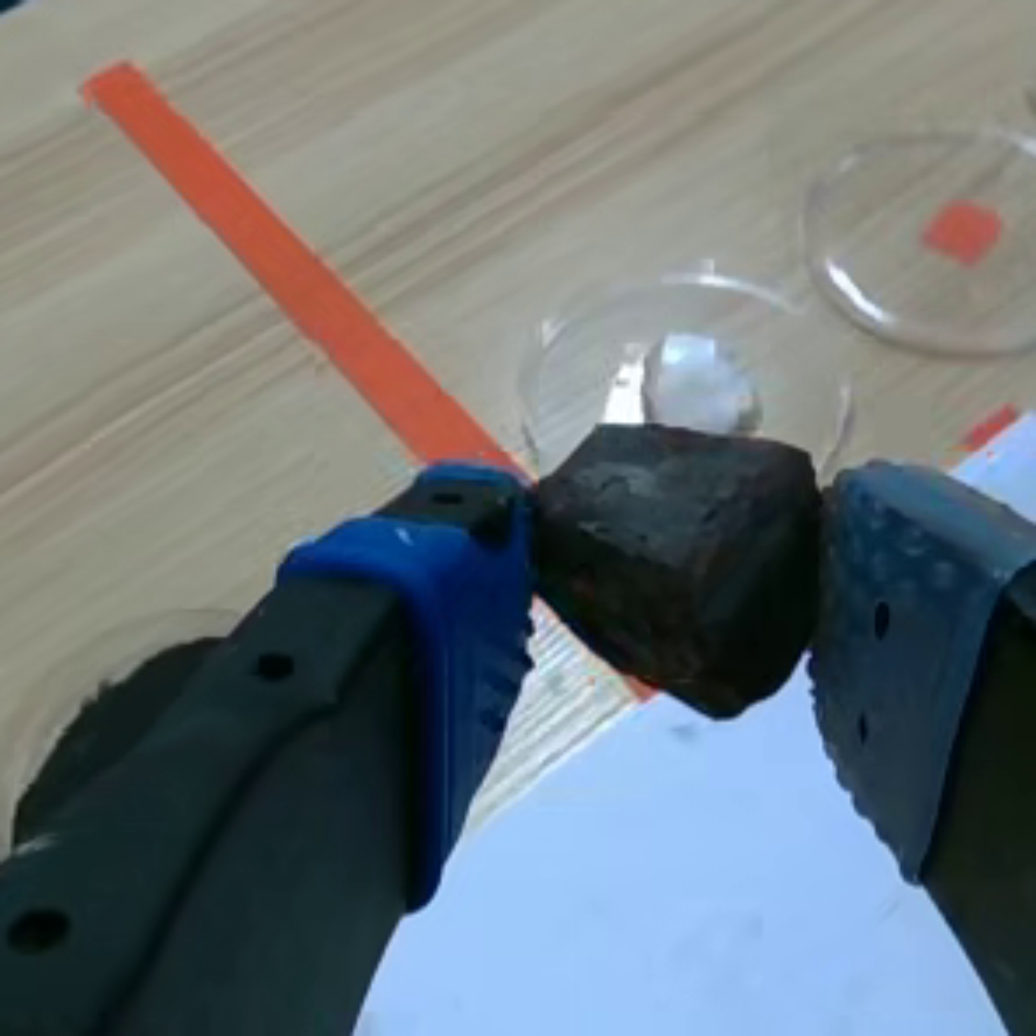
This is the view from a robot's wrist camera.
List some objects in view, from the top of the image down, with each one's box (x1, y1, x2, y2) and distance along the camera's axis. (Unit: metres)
- red tape strip: [84, 63, 525, 476]; 0.428 m
- clear petri dish: [518, 270, 850, 472]; 0.380 m

